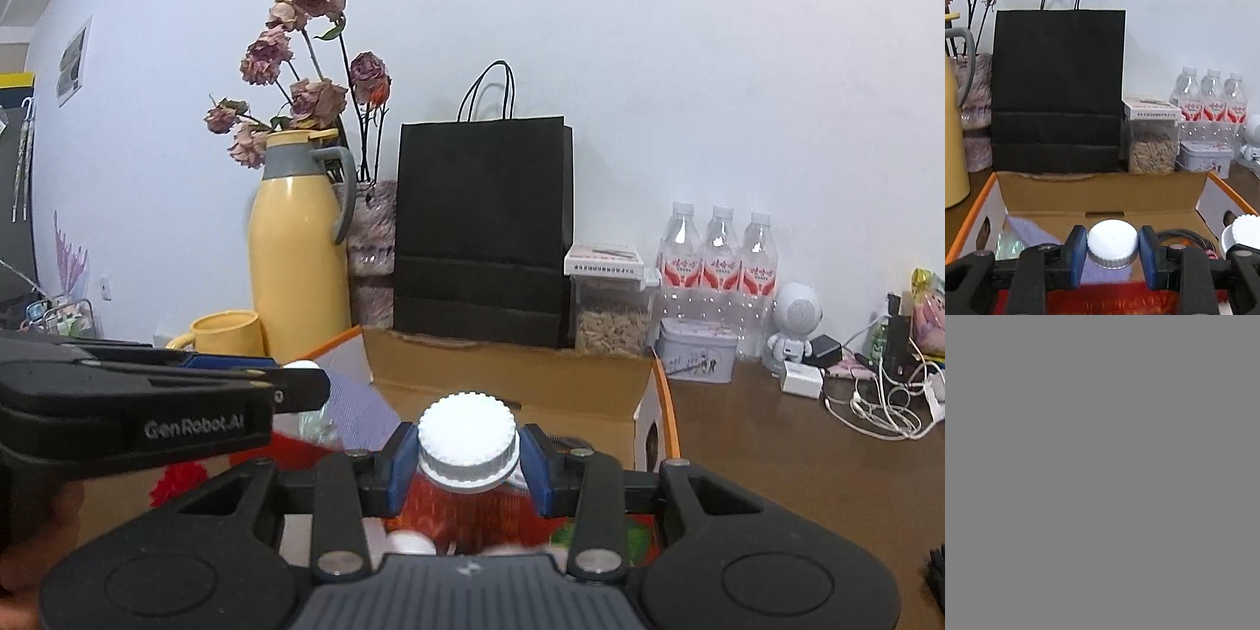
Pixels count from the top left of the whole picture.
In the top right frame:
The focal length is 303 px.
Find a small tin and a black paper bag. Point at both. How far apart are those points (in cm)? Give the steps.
Small tin: at (1206, 155), depth ≈ 60.3 cm
Black paper bag: at (1057, 92), depth ≈ 55.4 cm
Gap across the image ≈ 31.9 cm
Depth gap = 60.3 − 55.4 = 4.9 cm
Distance = √(gap across the image² + depth gap²) = √(31.9² + 4.9²) = 32.3 cm
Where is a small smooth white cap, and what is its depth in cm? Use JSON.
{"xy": [1112, 249], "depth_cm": 14.2}
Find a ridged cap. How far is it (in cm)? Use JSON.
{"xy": [1255, 232], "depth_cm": 17.1}
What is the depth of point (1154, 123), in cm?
56.8
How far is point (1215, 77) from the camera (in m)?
0.660
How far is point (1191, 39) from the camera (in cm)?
65.1
